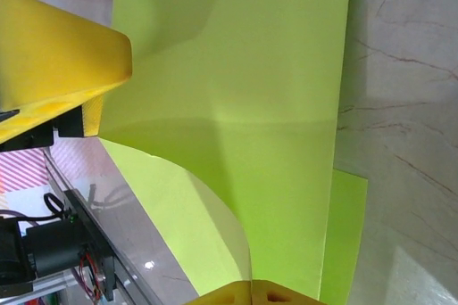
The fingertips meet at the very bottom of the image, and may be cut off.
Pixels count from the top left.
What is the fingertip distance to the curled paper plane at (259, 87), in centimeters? 7.0
